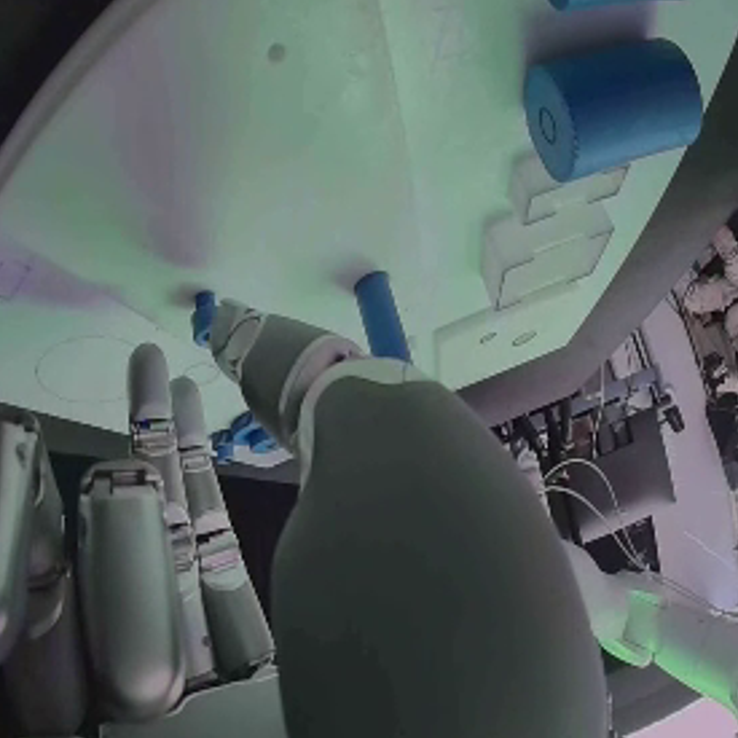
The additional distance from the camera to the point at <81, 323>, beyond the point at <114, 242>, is 25 mm.
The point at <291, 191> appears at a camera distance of 121 mm.
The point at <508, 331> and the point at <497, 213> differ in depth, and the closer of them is the point at <497, 213>.
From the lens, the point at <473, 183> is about 152 mm away.
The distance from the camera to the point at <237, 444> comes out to 281 mm.
